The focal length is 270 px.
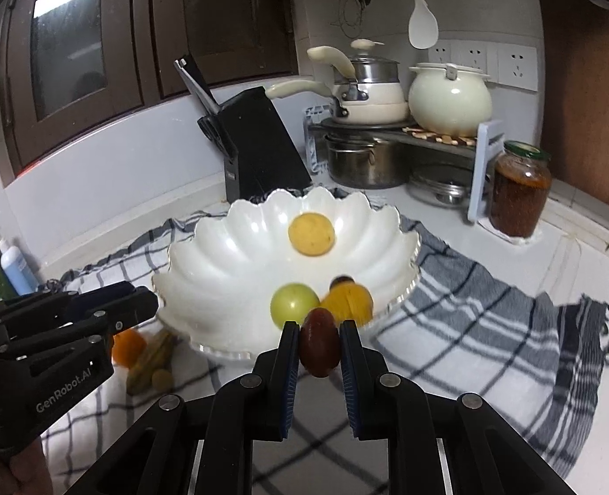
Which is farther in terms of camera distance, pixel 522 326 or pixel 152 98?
pixel 152 98

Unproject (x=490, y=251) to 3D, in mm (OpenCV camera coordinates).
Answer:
(273, 3, 334)

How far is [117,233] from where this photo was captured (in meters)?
0.482

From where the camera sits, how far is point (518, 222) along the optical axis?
32.7cm

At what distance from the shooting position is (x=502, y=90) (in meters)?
0.358

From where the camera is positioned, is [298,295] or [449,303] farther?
[449,303]

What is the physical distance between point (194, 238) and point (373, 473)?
0.327m

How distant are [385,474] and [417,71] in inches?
21.84

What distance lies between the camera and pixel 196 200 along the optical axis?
1.837 ft

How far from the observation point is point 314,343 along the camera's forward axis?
0.344 ft

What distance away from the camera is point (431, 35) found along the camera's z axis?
0.337 m

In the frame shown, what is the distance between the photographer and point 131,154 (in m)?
0.452

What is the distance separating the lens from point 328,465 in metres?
0.153

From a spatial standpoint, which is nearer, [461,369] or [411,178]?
[461,369]

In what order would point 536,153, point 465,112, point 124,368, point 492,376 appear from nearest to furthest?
point 492,376 → point 124,368 → point 536,153 → point 465,112

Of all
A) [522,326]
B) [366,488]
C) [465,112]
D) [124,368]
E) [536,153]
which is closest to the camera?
[366,488]

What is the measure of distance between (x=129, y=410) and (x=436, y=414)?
0.915ft

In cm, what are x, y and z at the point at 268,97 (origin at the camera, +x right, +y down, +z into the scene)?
(-6.4, -25.5, 41.2)

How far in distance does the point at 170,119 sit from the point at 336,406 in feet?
1.856

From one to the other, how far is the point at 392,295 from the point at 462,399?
18.7 centimetres

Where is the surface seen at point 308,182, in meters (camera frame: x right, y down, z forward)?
(0.007, -0.140, 0.579)

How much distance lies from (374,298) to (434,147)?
0.273m

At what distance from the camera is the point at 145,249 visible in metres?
0.441
